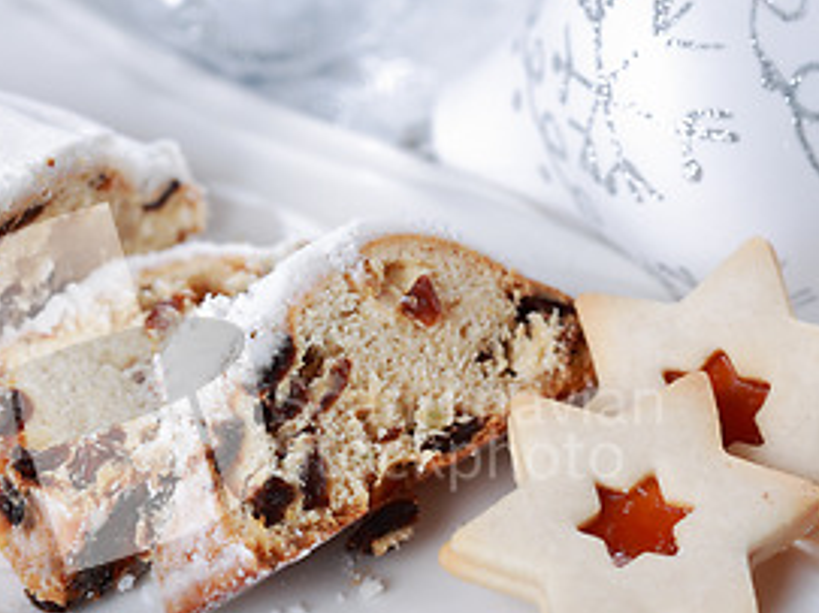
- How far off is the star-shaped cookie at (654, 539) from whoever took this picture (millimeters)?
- approximately 375 millimeters
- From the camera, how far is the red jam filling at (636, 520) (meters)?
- approximately 0.38 meters
